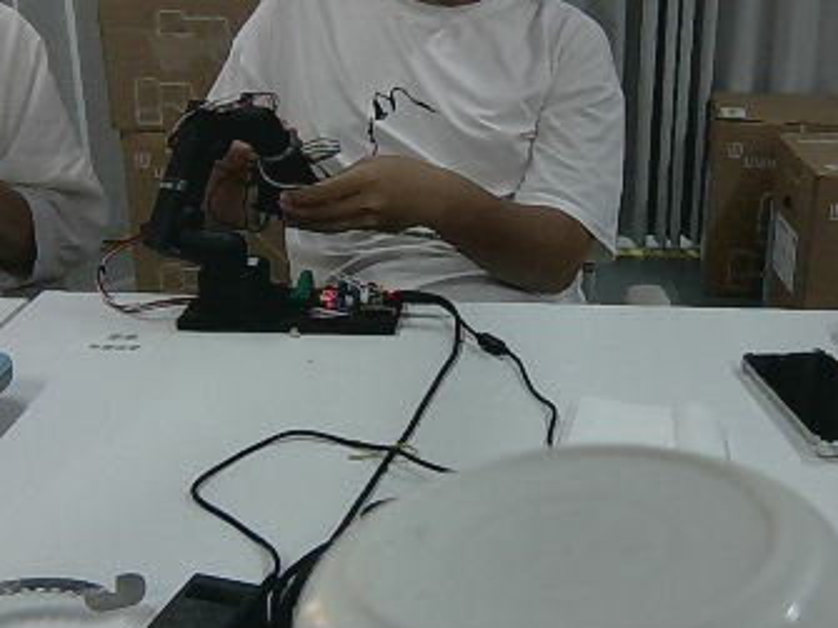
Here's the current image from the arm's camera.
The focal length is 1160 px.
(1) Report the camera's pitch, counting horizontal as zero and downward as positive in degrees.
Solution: 23
